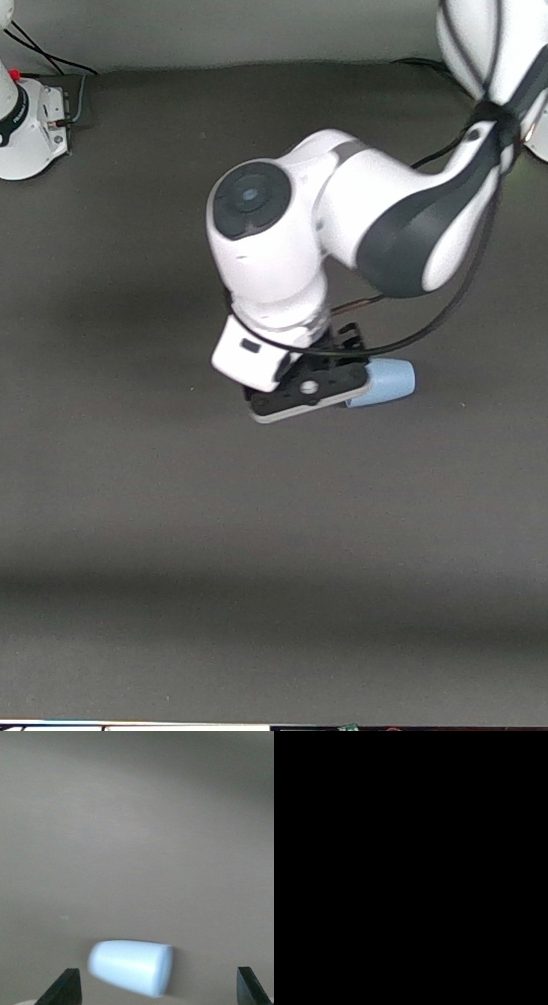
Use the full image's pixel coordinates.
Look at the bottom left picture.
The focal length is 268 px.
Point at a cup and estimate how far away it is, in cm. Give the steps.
Location: (132, 967)
Edge pixels: (125, 989), (133, 941)
Span in pixels = √((133 - 125)² + (989 - 941)²) = 49 px
Actual span ≈ 7.3 cm
Distance = focal length · actual span / span in pixels = 268 · 7.3 / 49 = 39.9 cm
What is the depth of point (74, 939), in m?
0.46
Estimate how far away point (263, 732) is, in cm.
42.5
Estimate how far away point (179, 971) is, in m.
0.44
